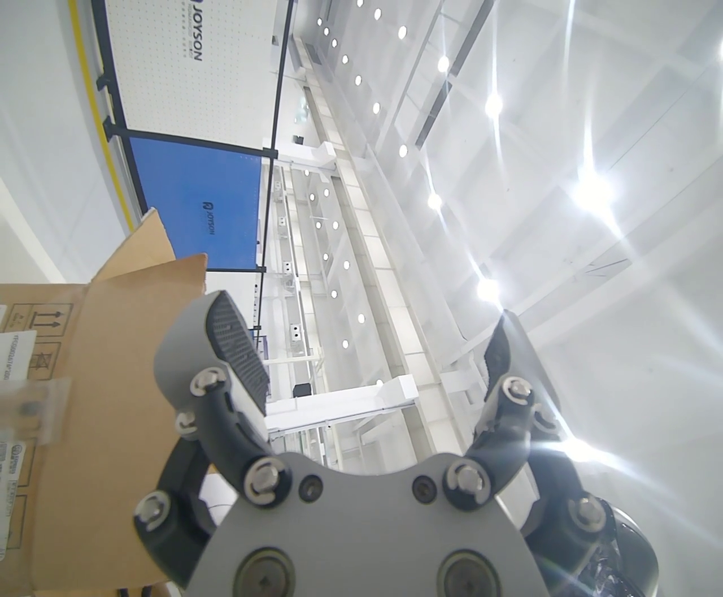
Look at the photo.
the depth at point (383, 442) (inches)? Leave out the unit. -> 281.5
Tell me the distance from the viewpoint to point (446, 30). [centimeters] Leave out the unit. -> 540.5
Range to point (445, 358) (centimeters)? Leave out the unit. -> 655.7
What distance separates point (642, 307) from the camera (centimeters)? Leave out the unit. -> 317.3
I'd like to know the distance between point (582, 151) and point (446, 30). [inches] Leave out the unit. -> 166.9
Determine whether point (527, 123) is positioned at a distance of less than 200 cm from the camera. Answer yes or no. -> No.
